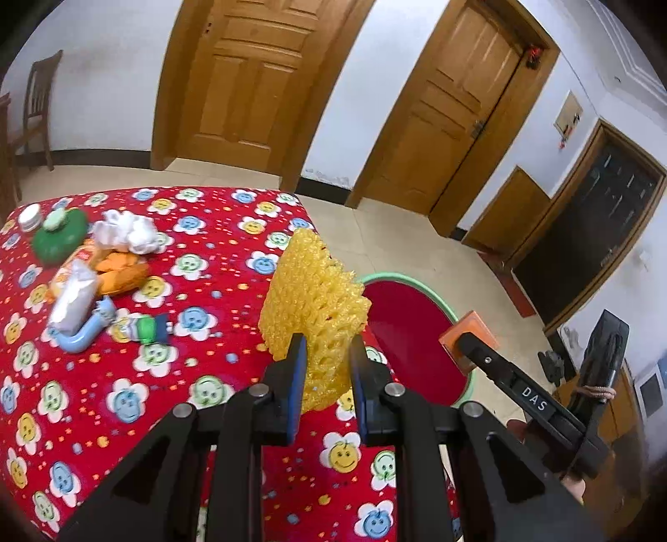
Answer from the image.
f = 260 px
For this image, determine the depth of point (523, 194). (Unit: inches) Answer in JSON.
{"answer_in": 66.2}

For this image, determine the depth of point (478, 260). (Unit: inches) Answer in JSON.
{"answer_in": 78.6}

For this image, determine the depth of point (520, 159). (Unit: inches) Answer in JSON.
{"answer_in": 57.5}

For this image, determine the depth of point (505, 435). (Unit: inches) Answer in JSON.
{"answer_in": 2.0}

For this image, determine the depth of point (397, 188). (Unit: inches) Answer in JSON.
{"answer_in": 74.5}

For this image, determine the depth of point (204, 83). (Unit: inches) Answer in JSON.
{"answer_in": 42.5}

